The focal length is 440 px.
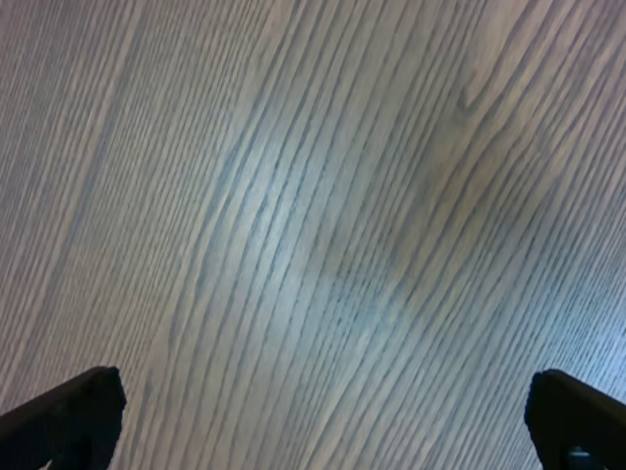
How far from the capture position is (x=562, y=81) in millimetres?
248

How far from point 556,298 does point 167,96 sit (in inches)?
10.75

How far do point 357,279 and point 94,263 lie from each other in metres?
0.177

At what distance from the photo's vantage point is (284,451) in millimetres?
292

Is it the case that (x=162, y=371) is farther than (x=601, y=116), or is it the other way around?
(x=162, y=371)

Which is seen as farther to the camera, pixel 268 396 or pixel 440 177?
pixel 268 396

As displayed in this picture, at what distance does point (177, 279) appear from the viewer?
29.1 centimetres

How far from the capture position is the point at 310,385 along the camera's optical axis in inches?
11.25

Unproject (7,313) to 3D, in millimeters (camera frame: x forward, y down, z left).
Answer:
(311, 55, 215)

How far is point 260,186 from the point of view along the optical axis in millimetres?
278

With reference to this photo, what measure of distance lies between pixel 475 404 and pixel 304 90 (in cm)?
22.3

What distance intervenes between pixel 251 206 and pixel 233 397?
0.128 meters

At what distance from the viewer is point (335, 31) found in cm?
26.3

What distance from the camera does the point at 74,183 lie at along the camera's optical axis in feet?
0.968

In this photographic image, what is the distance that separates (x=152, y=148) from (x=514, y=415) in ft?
0.938

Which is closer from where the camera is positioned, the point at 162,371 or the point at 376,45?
the point at 376,45

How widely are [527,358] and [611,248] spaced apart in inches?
3.27

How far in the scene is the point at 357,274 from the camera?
0.901 ft

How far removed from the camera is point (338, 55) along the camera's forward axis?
26.4 centimetres

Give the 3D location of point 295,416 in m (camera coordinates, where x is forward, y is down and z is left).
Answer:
(0.289, 0.120, 0.011)

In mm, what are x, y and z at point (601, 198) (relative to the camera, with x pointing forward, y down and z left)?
(251, -21, -170)
